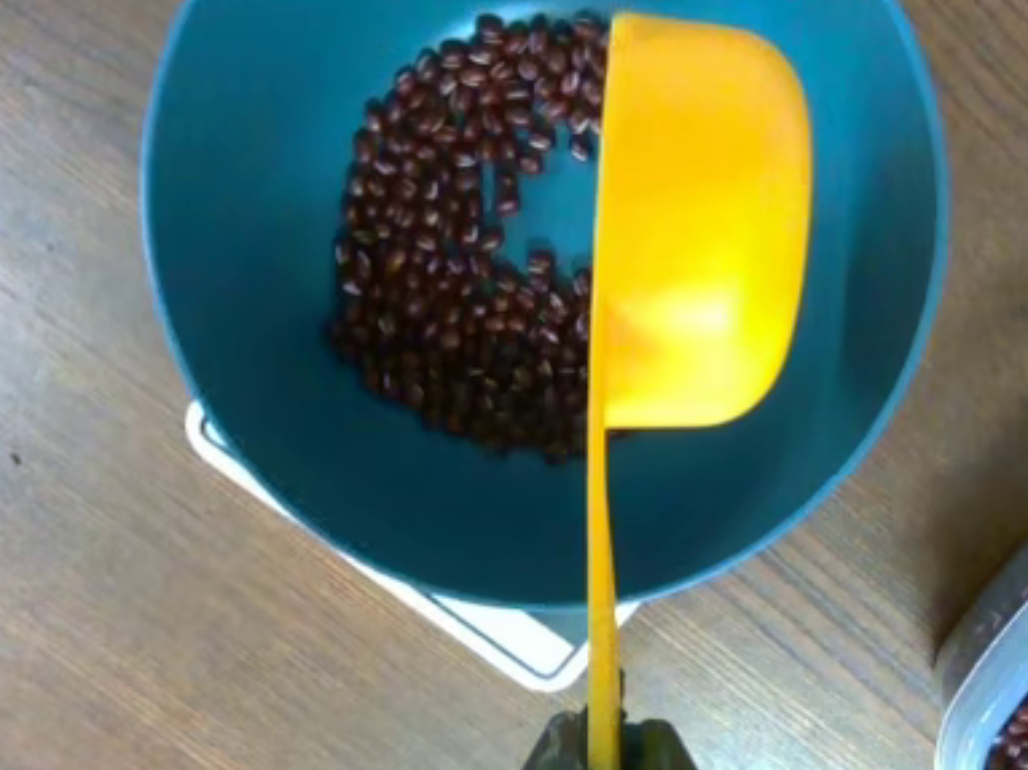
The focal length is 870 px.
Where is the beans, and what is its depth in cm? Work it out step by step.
Position in the image: (444, 256)
Opposite edges: (451, 435), (476, 25)
Apparent span = sqrt((476 - 451)^2 + (435 - 25)^2) = 411 px
Real span ≈ 11.1 cm
Distance = focal length * real span / apparent span = 870 * 11.1 / 411 = 23.5 cm
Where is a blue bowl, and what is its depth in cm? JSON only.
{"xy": [216, 215], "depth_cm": 20.2}
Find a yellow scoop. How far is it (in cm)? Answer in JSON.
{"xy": [699, 229], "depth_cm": 12.1}
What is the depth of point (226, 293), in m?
0.206
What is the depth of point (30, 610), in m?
0.311
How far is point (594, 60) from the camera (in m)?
0.232
